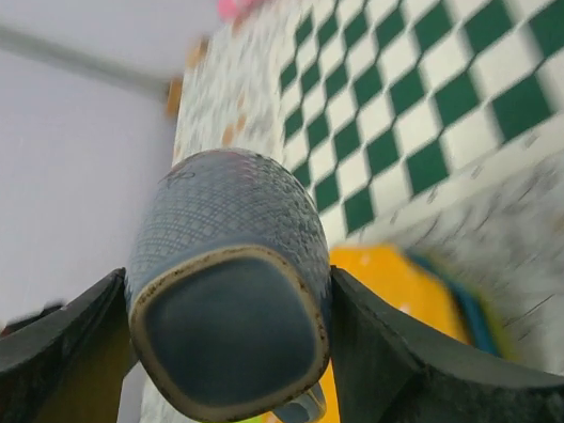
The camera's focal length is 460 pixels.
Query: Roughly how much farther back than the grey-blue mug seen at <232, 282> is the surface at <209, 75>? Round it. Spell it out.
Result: twenty-eight inches
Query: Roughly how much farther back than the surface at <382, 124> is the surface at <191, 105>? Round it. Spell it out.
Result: eighteen inches
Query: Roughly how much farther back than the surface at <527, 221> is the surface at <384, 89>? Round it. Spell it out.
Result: five inches
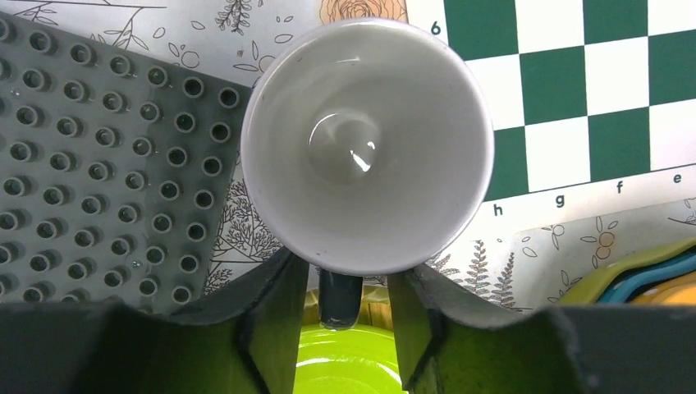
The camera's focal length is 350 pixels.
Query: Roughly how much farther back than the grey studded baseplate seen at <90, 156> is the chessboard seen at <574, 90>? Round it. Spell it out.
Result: one inch
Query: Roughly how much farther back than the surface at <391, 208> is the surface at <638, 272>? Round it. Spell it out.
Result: two inches
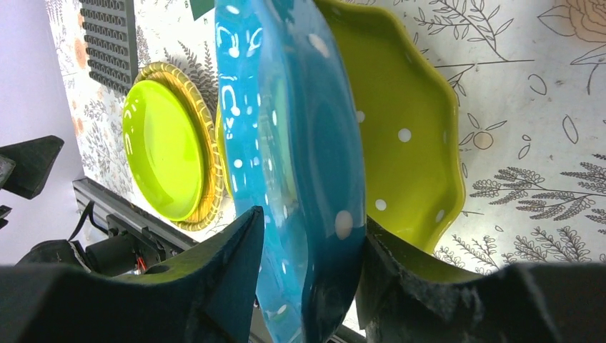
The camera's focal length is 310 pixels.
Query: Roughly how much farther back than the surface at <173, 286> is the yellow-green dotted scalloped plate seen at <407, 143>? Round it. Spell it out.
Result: five inches
